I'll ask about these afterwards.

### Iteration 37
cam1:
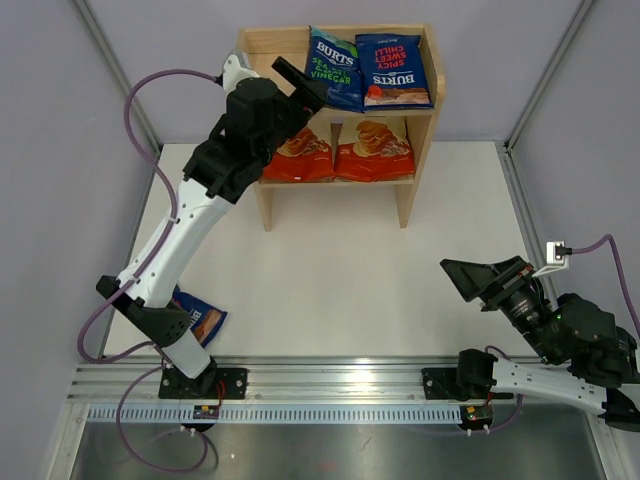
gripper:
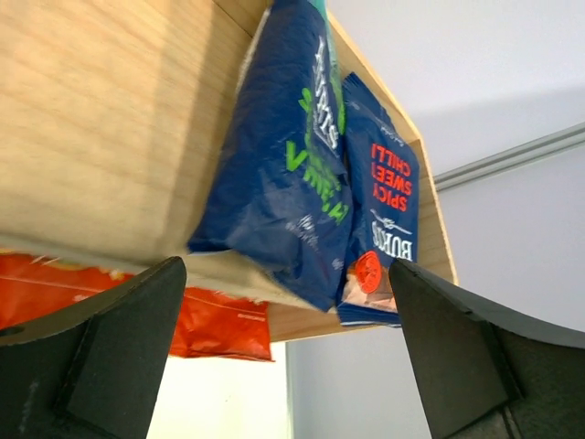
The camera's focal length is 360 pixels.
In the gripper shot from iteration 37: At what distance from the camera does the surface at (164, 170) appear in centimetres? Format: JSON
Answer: {"value_cm": 16.4}

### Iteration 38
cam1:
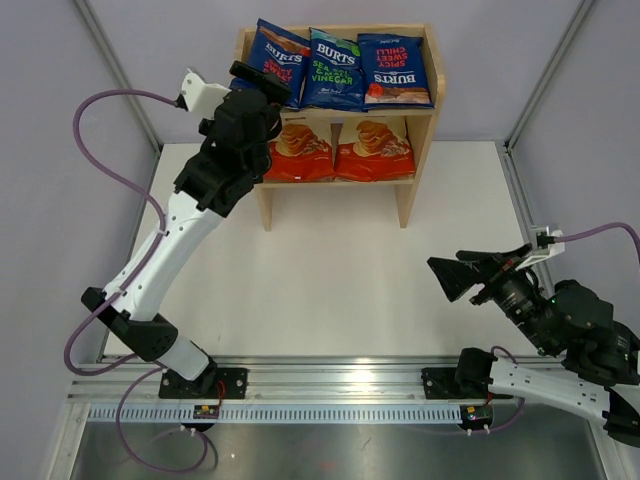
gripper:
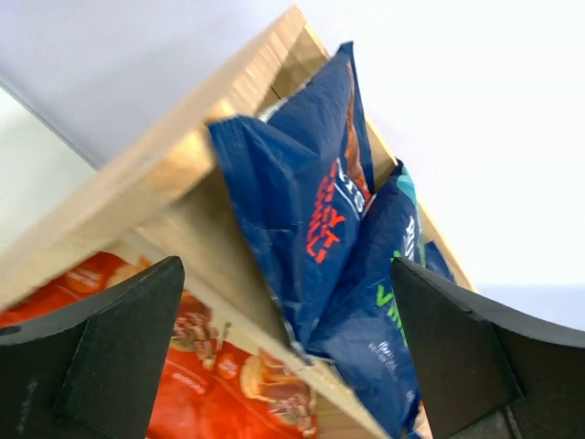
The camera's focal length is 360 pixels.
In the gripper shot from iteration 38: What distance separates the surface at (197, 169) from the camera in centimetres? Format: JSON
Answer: {"value_cm": 13.5}
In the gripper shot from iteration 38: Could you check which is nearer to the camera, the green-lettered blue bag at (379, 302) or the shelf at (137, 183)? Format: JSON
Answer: {"value": "shelf"}
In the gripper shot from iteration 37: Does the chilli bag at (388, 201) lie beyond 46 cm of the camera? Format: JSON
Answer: {"value": false}
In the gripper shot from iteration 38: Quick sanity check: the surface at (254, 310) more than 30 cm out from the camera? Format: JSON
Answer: {"value": false}
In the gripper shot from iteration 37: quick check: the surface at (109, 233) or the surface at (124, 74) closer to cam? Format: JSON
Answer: {"value": "surface at (109, 233)"}
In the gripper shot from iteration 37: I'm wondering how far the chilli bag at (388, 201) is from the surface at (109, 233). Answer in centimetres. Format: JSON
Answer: {"value_cm": 22.0}
